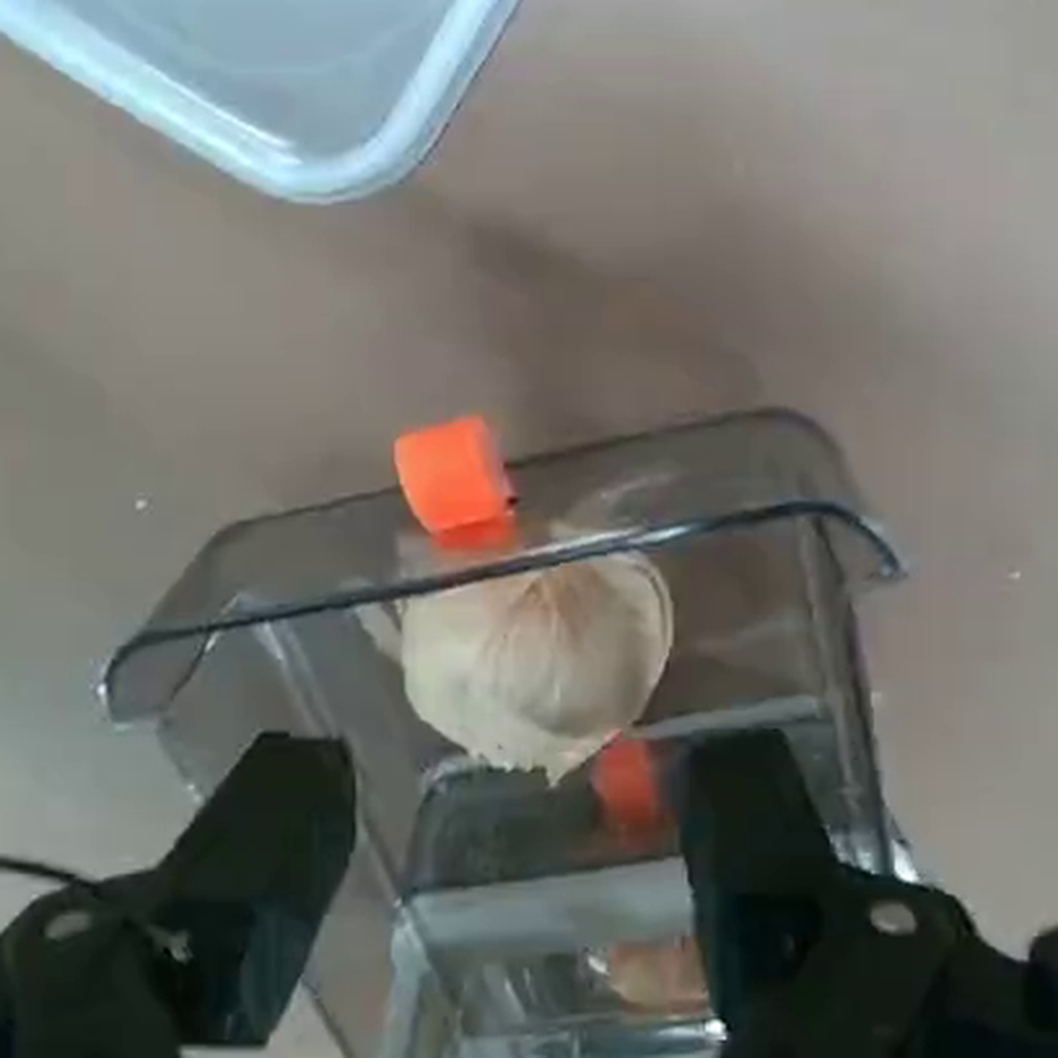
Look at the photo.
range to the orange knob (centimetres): 16.3
